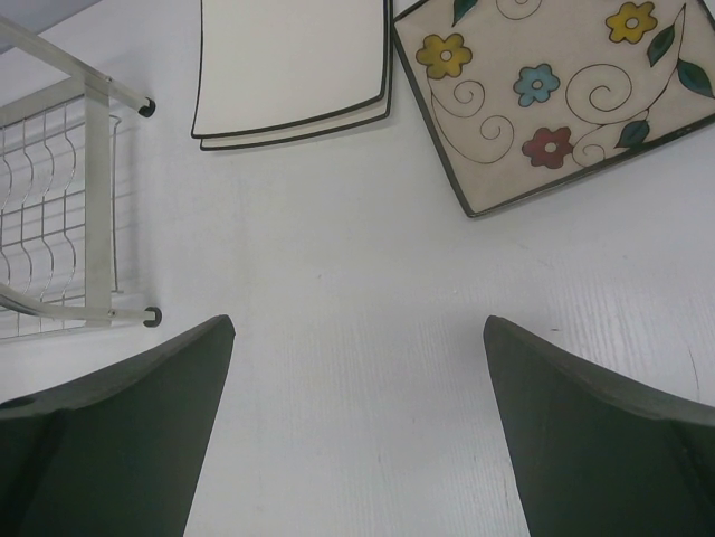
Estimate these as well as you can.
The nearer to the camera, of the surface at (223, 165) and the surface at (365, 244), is the surface at (365, 244).
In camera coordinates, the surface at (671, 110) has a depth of 319 millimetres.
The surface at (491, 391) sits 355 millimetres from the camera.
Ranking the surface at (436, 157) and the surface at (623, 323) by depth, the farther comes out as the surface at (436, 157).
